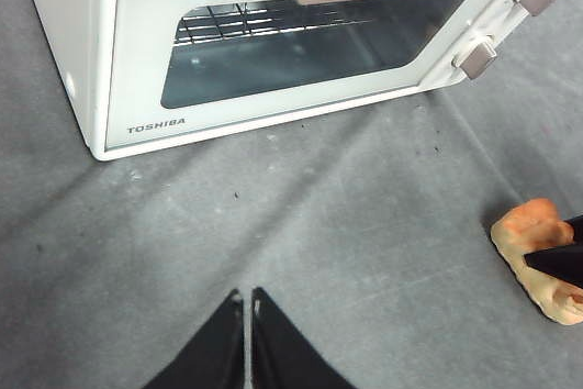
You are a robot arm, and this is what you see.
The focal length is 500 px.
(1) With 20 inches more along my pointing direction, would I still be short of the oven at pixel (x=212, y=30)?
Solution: No
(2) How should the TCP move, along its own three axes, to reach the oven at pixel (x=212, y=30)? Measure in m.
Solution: 0.032 meters to the left, 0.045 meters up, 0.342 meters forward
